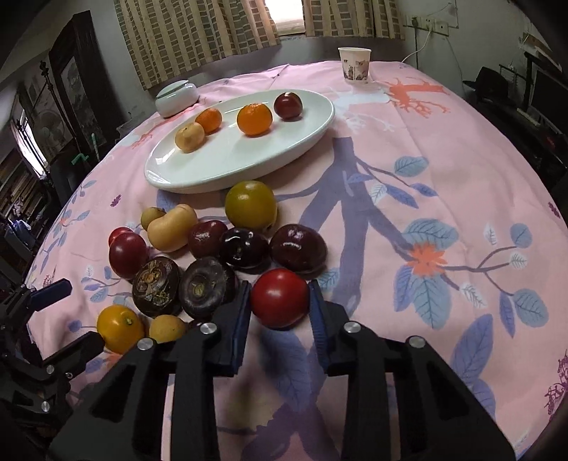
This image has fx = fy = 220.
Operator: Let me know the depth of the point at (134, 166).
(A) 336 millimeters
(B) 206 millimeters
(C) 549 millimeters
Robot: A
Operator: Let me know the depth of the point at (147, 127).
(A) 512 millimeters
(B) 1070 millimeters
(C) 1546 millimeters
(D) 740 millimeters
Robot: A
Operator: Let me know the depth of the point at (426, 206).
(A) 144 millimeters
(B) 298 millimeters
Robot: A
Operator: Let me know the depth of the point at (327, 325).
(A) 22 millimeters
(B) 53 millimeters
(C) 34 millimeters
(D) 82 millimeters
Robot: D
